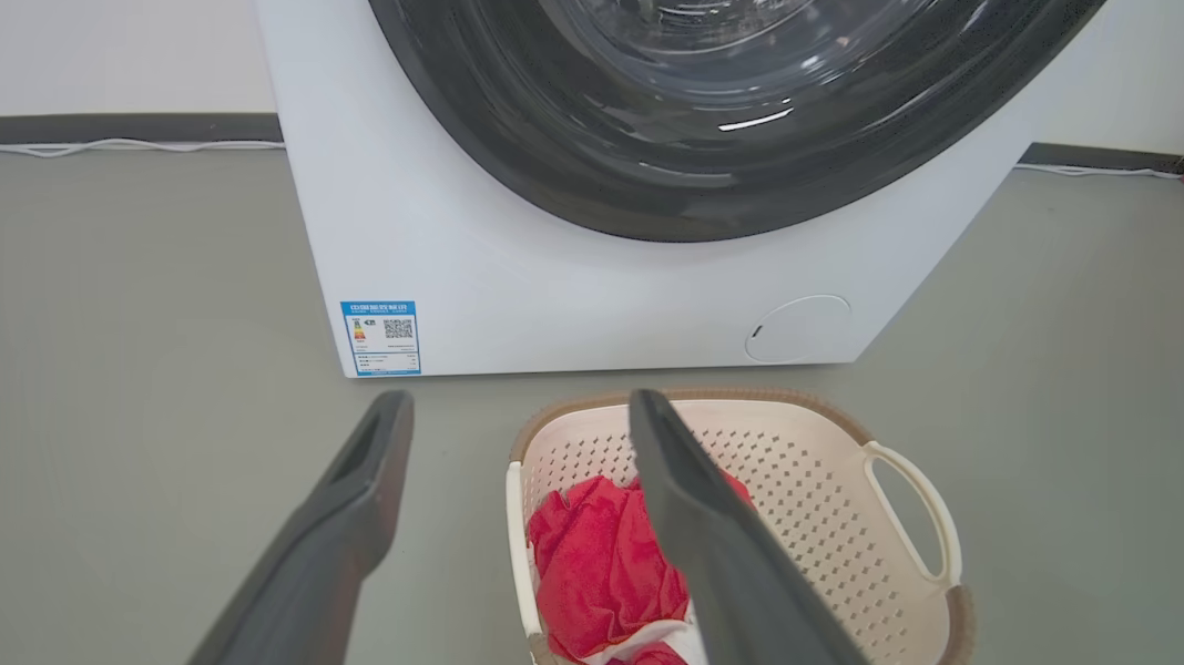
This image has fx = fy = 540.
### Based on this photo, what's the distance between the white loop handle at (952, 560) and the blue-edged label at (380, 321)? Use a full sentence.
distance from the white loop handle at (952, 560) to the blue-edged label at (380, 321) is roughly 47.0 cm

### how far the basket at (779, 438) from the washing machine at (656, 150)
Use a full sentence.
The estimated distance from the washing machine at (656, 150) to the basket at (779, 438) is 26.4 cm.

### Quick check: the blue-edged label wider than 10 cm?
no

